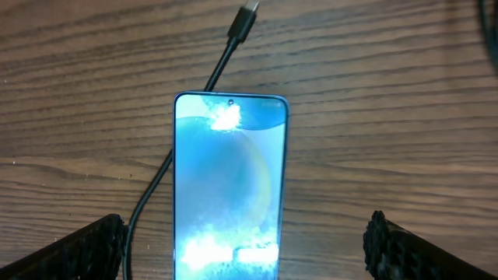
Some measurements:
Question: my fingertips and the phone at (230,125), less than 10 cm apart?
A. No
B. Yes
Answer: B.

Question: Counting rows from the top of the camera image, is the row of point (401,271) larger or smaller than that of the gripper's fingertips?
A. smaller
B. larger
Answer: B.

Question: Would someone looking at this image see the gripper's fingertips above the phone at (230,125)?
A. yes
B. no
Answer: B.

